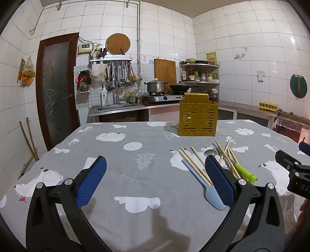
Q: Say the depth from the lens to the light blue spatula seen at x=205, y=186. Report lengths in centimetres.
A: 20.1
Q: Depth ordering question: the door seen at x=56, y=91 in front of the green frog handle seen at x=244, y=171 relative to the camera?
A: No
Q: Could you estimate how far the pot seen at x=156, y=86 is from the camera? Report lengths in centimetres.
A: 145.6
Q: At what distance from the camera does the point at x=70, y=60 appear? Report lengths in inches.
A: 45.0
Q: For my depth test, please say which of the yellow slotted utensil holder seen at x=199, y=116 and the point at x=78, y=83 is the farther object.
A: point at x=78, y=83
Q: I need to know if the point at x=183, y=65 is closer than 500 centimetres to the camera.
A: Yes
